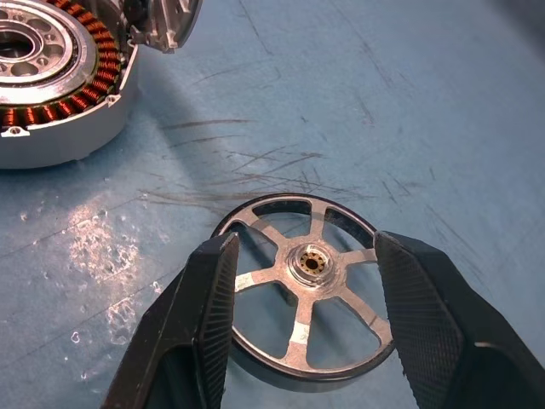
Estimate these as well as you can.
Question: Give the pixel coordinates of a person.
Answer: Person not found

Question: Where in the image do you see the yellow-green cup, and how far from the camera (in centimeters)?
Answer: Yellow-green cup not found

